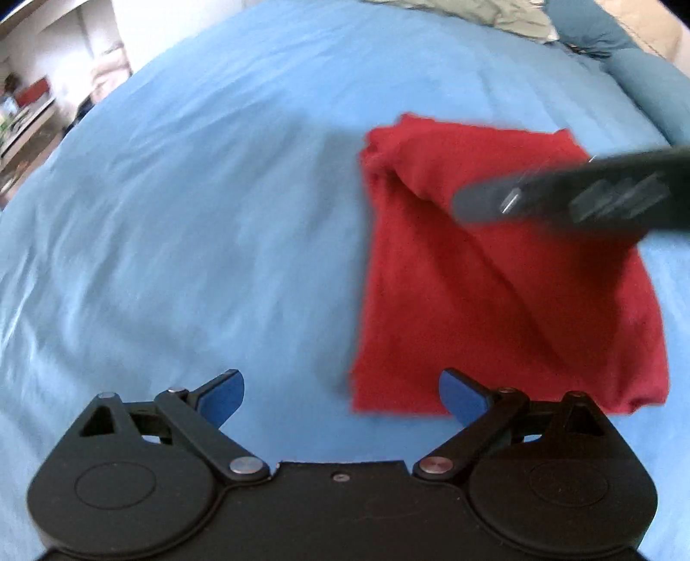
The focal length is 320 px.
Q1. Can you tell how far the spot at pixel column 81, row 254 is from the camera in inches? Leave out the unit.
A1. 7.7

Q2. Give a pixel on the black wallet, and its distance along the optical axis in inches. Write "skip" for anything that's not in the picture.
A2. skip

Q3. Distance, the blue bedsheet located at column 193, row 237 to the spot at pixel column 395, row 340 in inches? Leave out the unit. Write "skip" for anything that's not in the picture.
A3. 6.0

